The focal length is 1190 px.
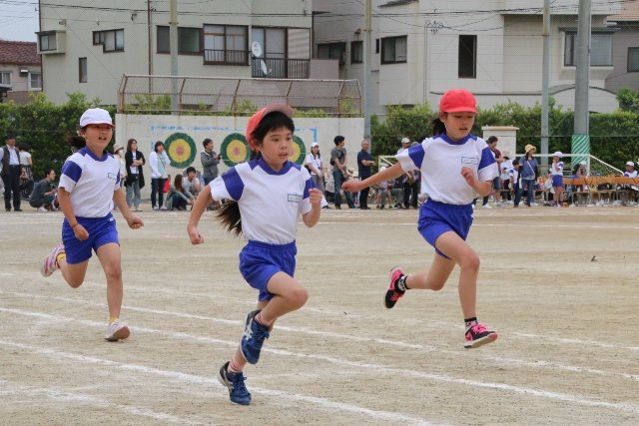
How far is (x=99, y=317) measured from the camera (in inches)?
413

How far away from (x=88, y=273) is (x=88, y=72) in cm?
3933

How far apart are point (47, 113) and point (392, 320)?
30474 mm

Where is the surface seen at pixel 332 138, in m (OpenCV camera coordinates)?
(0.39, -2.16, 34.53)

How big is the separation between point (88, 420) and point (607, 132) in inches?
1625

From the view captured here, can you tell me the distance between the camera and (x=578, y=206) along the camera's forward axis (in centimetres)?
3228

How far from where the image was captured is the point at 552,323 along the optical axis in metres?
10.1

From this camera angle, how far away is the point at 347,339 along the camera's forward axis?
9242 mm

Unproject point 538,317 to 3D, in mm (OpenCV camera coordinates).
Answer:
(1916, 916, 10445)

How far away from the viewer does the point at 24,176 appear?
31250 millimetres

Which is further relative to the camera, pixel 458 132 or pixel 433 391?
pixel 458 132

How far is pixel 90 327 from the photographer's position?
32.5 feet

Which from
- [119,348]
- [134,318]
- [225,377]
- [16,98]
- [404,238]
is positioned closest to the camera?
[225,377]

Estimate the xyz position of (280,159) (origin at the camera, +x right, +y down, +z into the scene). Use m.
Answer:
(-0.23, -0.32, 7.02)

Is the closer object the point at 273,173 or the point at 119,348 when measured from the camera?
the point at 273,173

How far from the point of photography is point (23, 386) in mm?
7328

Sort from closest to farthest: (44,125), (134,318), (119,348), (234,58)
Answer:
(119,348)
(134,318)
(44,125)
(234,58)

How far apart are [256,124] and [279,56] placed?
46.0 m

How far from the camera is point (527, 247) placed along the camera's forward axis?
18.1 m

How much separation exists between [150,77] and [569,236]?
1577 centimetres

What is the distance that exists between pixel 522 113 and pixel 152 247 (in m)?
29.4

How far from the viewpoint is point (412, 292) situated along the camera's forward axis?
1245 centimetres

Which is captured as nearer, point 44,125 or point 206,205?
point 206,205
